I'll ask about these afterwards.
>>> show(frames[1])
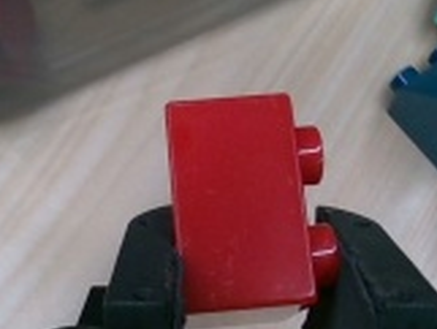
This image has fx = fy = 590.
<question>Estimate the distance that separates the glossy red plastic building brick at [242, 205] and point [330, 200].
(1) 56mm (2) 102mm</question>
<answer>2</answer>
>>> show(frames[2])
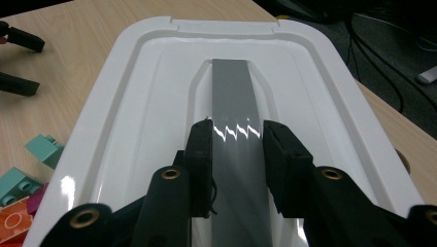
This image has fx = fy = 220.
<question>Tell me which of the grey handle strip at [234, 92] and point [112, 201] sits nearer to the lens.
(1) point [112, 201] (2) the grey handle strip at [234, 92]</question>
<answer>1</answer>
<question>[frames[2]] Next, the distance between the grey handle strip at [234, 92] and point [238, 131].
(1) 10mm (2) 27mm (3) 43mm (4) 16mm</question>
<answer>3</answer>
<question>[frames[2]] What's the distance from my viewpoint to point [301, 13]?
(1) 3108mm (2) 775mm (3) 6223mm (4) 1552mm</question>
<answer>4</answer>
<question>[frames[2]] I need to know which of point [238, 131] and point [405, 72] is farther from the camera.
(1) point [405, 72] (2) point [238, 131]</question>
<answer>1</answer>
